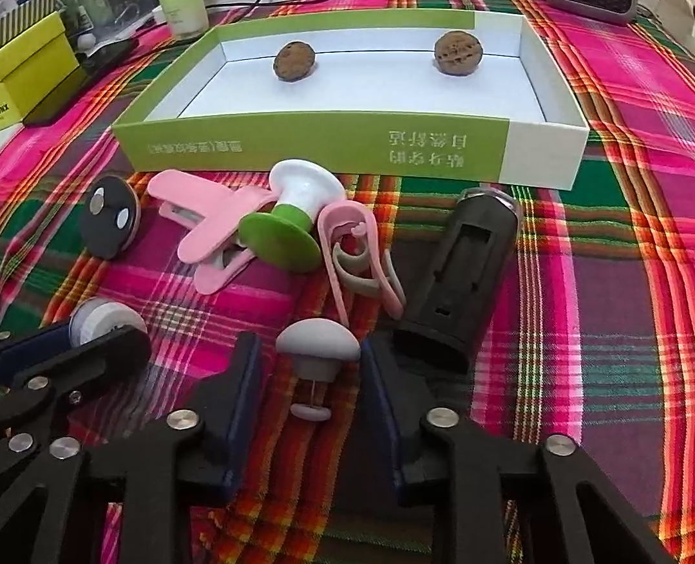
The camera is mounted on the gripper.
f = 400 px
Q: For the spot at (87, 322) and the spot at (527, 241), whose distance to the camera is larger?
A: the spot at (527, 241)
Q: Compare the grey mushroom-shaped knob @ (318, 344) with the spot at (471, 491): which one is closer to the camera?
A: the spot at (471, 491)
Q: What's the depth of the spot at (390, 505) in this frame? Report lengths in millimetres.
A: 103 mm
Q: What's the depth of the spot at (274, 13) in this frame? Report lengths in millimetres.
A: 354 mm
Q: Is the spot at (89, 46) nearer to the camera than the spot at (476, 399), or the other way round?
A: the spot at (476, 399)
